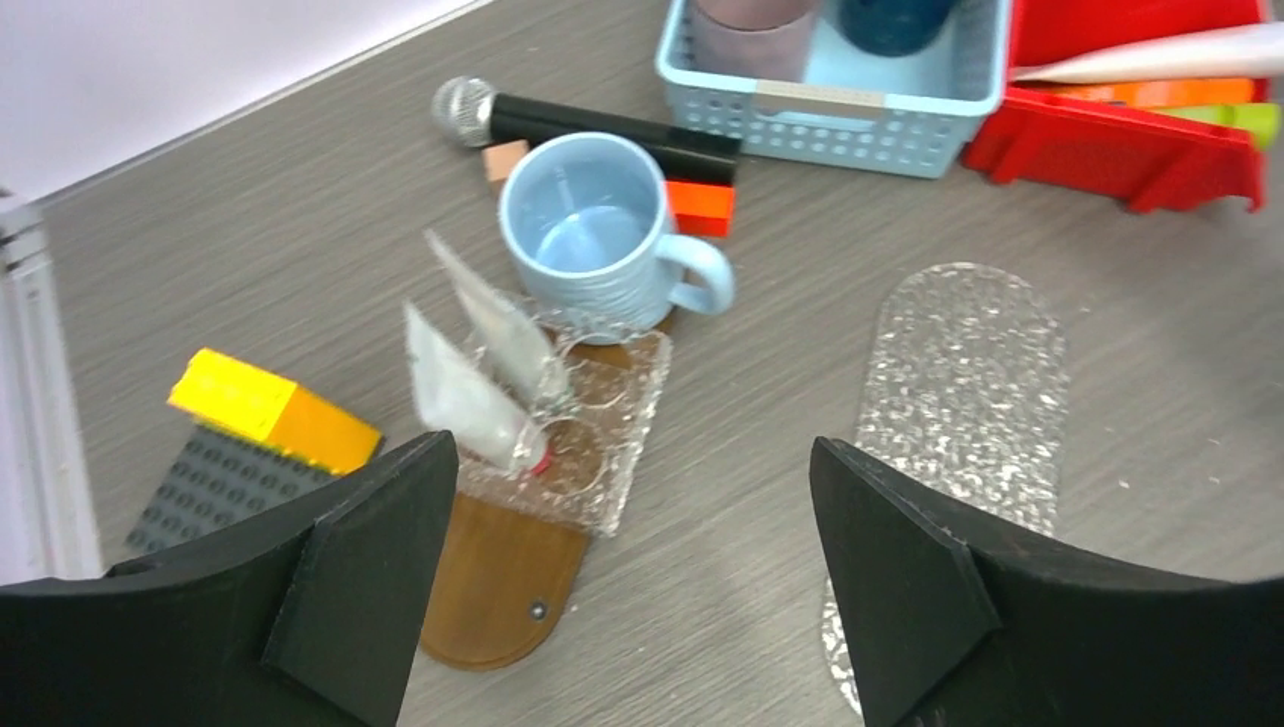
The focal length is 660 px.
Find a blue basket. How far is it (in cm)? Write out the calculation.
Position in the image: (880, 114)
Edge pixels: (666, 89), (1003, 89)
Size in pixels = 1003 - 666 = 337 px
True size ≈ 20.4 cm
Depth = focal length * true size / size in pixels = 660 * 20.4 / 337 = 40.0 cm
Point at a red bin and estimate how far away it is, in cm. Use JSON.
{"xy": [1143, 158], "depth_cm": 39.9}
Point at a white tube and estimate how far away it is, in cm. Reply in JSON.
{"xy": [461, 402], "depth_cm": 26.7}
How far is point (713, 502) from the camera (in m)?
0.40
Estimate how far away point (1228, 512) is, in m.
0.37
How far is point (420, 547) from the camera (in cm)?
12.4
